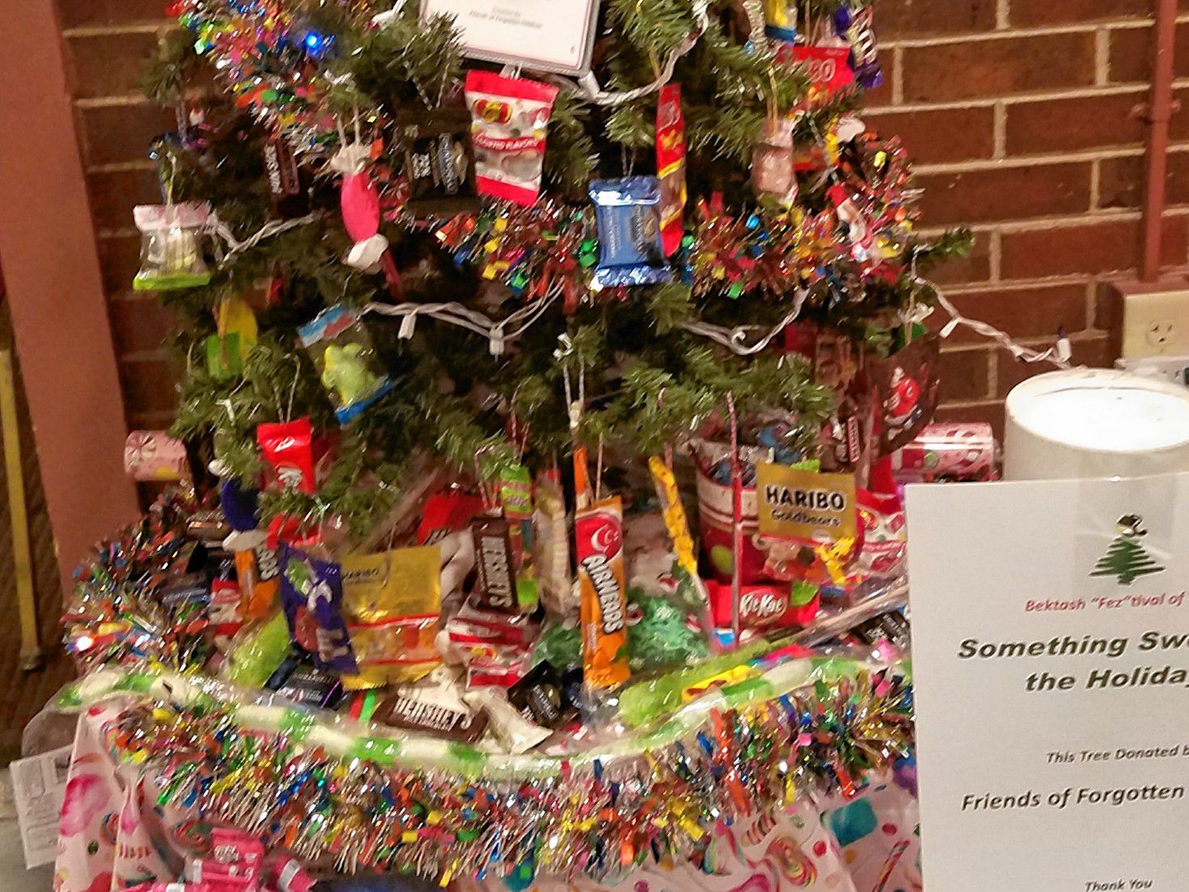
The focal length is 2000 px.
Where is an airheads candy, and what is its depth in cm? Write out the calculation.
Location: (601, 595)
Opposite edges: (598, 500), (606, 690)
Size in the image = sqrt((606 - 598)**2 + (690 - 500)**2) = 190 px
True size ~ 14.5 cm
Distance from the camera = focal length * true size / size in the image = 2000 * 14.5 / 190 = 152.6 cm
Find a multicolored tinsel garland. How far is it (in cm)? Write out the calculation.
Location: (521, 792)
Opposite edges: (69, 704), (907, 755)
Size in the image = sqrt((907 - 69)**2 + (755 - 704)**2) = 840 px
True size ~ 62.4 cm
Distance from the camera = focal length * true size / size in the image = 2000 * 62.4 / 840 = 148.6 cm
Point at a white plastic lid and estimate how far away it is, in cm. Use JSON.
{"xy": [1109, 411], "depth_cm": 118.4}
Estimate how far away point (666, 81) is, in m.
1.470
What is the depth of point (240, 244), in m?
1.592
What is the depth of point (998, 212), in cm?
207.5
